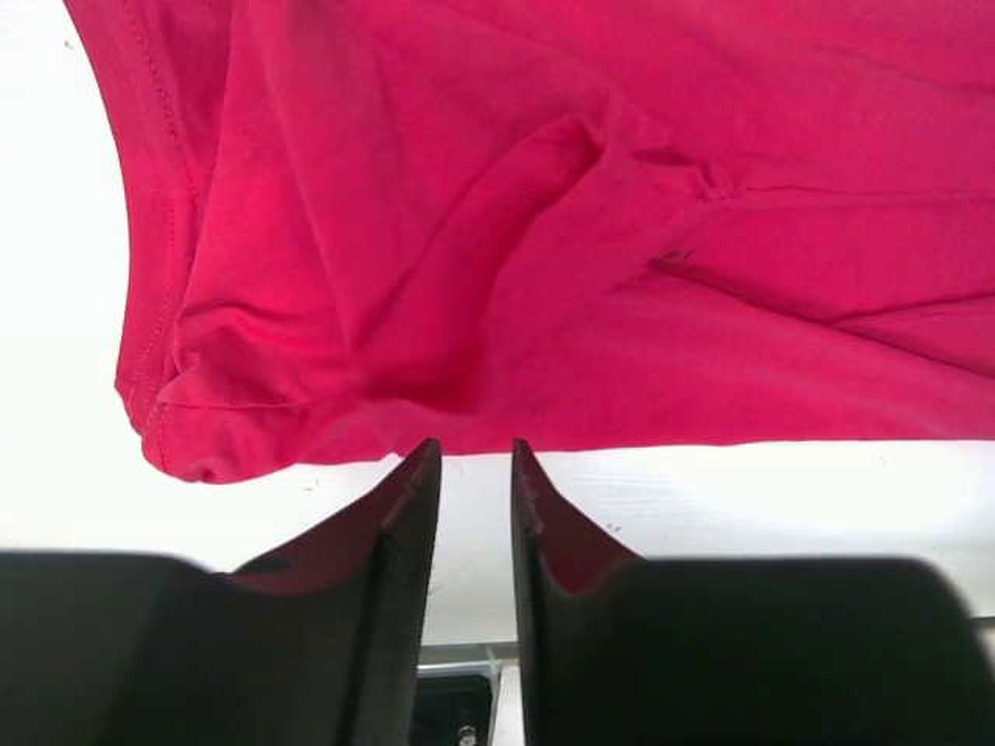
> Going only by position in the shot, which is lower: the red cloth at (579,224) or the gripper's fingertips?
In the shot, the gripper's fingertips appear lower than the red cloth at (579,224).
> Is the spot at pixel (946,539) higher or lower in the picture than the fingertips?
In the picture, the spot at pixel (946,539) appears lower than the fingertips.
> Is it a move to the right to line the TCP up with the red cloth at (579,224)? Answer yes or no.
Yes.
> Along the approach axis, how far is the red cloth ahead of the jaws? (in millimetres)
The red cloth is 131 mm ahead.
